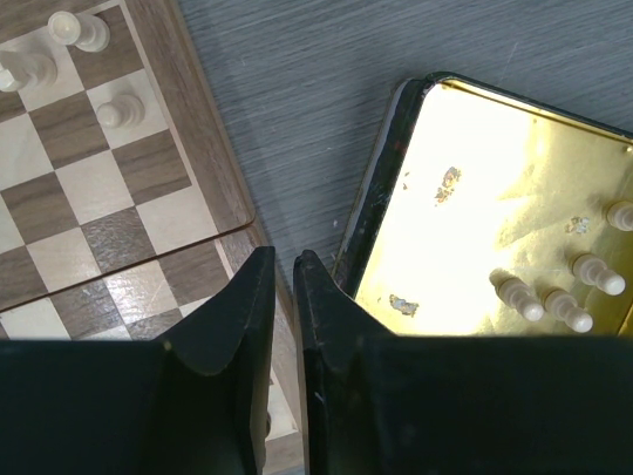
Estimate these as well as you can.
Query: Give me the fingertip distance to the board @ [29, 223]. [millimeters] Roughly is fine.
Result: The gap is 166 millimetres.
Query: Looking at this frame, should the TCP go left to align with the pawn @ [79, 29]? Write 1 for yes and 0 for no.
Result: 1
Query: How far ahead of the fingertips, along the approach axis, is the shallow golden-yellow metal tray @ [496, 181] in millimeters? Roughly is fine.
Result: Roughly 100 millimetres.
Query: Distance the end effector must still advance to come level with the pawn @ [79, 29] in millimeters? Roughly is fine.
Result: About 103 millimetres, forward only.
